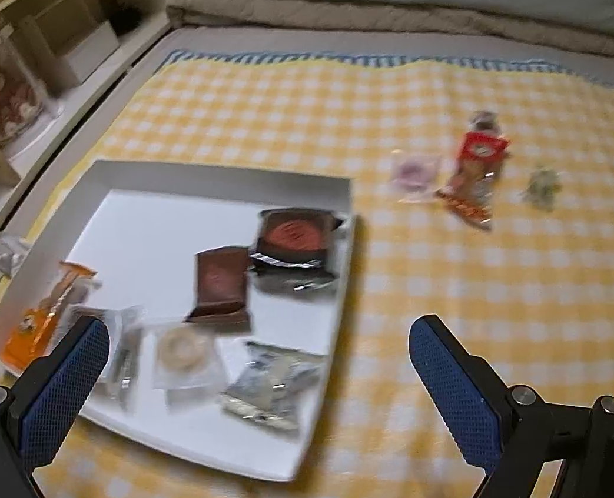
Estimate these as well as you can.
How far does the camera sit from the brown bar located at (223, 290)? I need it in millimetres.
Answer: 309 millimetres
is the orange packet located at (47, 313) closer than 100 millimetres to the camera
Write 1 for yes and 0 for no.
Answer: 0
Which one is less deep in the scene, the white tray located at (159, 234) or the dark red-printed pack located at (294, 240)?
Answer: the dark red-printed pack
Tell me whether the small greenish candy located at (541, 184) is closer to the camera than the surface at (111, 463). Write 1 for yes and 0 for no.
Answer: 0
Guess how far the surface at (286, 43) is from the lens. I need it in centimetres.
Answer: 61.9 centimetres
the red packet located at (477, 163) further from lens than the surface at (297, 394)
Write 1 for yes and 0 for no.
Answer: 1
